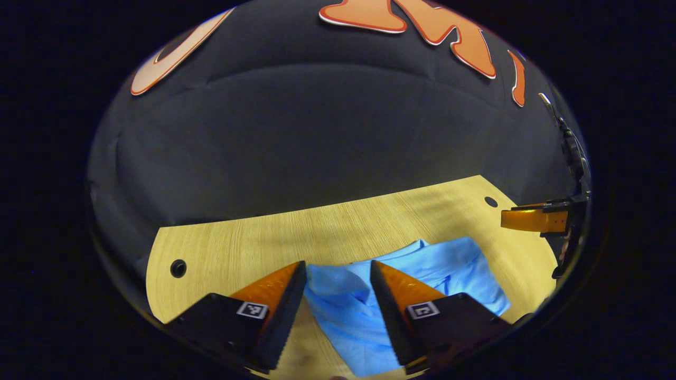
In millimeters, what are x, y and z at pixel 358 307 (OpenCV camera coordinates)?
(28, 181, 184)

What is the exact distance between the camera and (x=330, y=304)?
19.2 cm

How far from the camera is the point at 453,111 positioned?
220 mm

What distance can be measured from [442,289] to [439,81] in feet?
1.23

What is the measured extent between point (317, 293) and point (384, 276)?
0.475 ft

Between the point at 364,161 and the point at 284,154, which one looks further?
the point at 364,161

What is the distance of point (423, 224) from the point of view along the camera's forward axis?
331 millimetres

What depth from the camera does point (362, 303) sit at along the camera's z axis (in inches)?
7.51

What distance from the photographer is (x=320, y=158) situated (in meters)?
0.25

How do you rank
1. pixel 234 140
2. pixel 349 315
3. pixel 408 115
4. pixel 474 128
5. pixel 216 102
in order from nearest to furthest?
pixel 216 102
pixel 349 315
pixel 234 140
pixel 408 115
pixel 474 128

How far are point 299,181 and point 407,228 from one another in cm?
23.9

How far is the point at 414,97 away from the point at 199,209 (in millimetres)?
465

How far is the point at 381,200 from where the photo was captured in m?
0.40

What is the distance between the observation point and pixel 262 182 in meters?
0.27

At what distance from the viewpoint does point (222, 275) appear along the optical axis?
0.22m

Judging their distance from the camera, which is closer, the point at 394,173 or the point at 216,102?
the point at 216,102

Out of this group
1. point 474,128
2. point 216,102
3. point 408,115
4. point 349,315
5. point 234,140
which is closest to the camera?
point 216,102

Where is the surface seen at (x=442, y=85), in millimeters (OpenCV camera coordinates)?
(168, -198, 176)

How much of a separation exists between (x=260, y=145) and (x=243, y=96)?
0.283 ft

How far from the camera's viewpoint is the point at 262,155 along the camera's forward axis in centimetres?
22.6

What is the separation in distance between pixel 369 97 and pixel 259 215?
1.062 feet

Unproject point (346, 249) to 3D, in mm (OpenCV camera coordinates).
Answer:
(15, 114, 289)

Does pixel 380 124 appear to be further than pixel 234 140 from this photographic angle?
Yes
